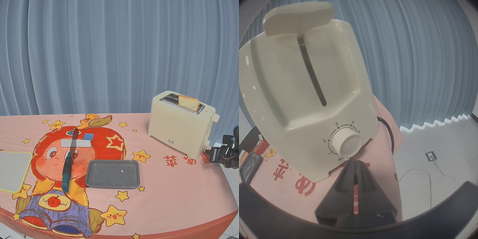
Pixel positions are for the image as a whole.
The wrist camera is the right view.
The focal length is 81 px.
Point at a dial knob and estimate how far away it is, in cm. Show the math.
Location: (348, 146)
Edge pixels: (336, 153), (356, 131)
Size in pixels = sqrt((356 - 336)^2 + (153 - 131)^2) = 30 px
Actual size ≈ 2.7 cm
Distance from the camera = focal length * actual size / size in pixels = 81 * 2.7 / 30 = 7.3 cm
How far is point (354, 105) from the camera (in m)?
0.081
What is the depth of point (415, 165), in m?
0.649
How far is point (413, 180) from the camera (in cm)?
53.8
